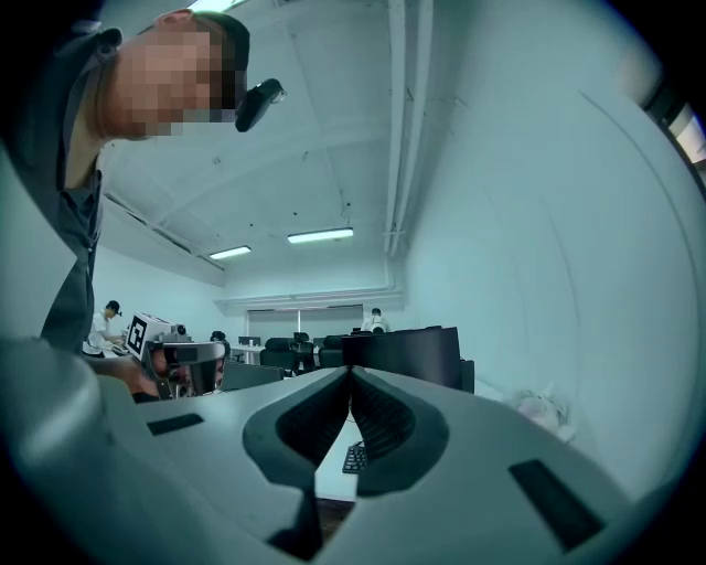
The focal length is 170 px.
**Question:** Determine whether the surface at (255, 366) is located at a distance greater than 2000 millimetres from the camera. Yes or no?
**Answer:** No

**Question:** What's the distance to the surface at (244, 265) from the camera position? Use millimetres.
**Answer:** Roughly 4386 millimetres

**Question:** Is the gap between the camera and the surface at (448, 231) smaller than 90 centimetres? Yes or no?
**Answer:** No

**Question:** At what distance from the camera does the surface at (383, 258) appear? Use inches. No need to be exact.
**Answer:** Roughly 148 inches

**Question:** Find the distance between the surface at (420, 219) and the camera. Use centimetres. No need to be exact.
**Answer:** Roughly 235 centimetres

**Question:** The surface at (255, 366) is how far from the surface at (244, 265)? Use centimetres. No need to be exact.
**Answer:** Roughly 437 centimetres

